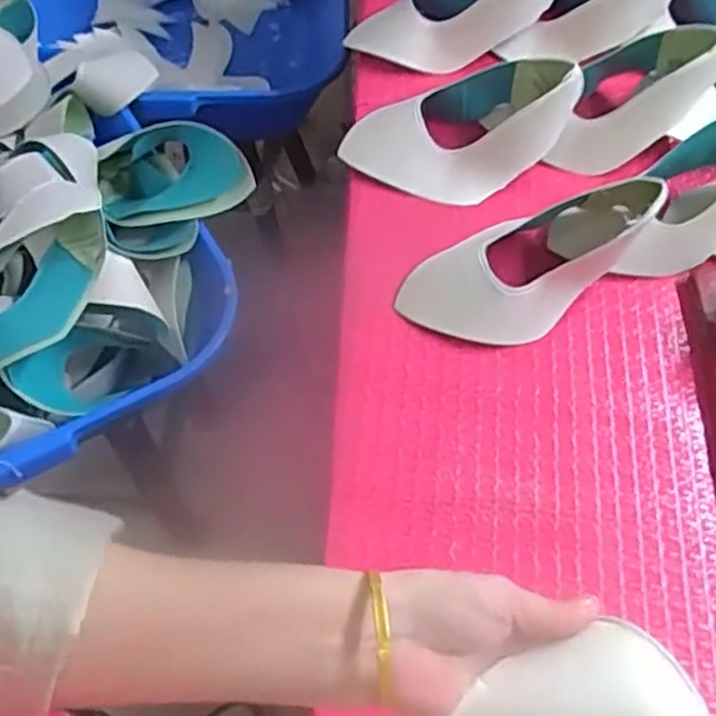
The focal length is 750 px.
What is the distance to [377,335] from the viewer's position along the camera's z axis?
2.288ft

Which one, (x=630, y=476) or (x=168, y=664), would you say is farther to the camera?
(x=630, y=476)

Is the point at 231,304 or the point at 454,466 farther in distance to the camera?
the point at 231,304

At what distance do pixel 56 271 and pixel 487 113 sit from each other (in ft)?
1.609

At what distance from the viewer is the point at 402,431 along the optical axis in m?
0.645

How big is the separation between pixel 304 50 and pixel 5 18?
1.782 feet

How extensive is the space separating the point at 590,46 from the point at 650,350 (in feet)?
1.406

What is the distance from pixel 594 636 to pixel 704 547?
1.064 feet

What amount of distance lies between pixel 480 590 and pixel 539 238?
511mm

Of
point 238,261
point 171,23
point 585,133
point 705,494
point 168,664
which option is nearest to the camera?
point 168,664

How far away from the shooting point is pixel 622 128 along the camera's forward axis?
31.24 inches

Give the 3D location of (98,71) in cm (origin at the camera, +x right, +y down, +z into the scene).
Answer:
(-33.7, -37.2, 97.4)

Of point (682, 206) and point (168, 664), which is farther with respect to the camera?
point (682, 206)

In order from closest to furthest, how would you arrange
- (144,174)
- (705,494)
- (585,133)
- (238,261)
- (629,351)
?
(705,494) < (629,351) < (585,133) < (144,174) < (238,261)

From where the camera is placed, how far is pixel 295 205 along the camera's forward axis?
190.5 cm

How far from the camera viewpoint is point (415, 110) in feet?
2.611

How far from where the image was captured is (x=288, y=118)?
118.8 centimetres

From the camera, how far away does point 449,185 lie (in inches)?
31.38

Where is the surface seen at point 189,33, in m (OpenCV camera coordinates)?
(-0.325, -0.627, 1.438)

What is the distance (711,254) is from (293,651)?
62.2 centimetres

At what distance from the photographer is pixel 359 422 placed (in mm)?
646

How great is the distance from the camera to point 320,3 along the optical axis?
135.5 cm

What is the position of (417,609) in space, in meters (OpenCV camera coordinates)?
(0.025, 0.103, 0.308)
